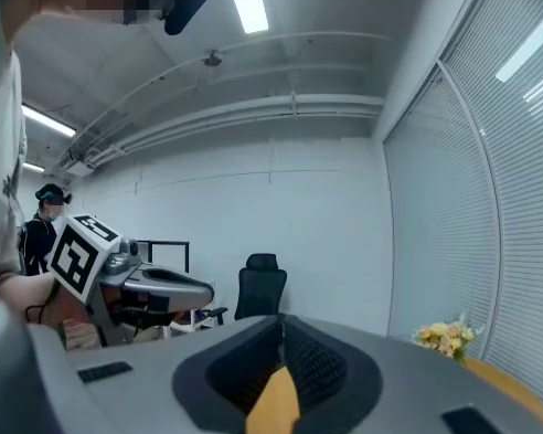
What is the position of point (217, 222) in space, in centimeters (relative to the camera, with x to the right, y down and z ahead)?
(-69.6, 6.5, 212.3)

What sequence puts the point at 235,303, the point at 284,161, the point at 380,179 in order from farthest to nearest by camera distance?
the point at 284,161
the point at 235,303
the point at 380,179

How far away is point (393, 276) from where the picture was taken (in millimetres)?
1357

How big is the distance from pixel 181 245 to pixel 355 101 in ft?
7.904

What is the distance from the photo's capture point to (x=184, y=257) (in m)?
1.624

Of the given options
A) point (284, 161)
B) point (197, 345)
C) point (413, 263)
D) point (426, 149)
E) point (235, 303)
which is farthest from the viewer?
point (284, 161)

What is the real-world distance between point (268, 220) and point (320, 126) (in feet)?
4.822

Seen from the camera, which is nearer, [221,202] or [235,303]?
[235,303]

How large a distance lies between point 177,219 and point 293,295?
6.274 feet

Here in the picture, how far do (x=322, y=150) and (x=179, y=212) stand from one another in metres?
2.154

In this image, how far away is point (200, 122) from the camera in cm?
195.4

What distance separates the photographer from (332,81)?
2.018 metres

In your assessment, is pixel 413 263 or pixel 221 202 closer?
pixel 413 263

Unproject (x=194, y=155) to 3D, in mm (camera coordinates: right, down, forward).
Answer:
(-1189, -971, 2434)

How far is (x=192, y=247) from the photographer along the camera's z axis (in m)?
2.135

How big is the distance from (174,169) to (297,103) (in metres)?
2.046

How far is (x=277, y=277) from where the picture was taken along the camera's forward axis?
1.577 meters

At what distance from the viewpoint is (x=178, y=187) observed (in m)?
2.380

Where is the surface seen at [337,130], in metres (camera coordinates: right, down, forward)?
(0.868, -1.180, 2.052)

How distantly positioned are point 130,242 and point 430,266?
4.880ft

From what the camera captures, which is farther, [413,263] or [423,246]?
[413,263]

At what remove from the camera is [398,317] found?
3.690ft

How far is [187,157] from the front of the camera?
2462 millimetres
